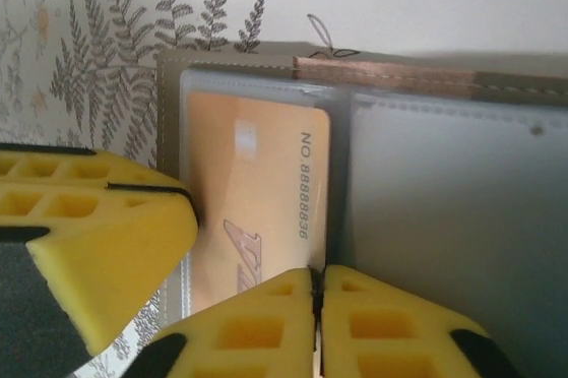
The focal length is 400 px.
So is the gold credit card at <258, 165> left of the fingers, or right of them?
From what I can see, left.

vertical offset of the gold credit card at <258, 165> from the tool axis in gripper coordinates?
It's 1.0 inches up in the gripper's frame.

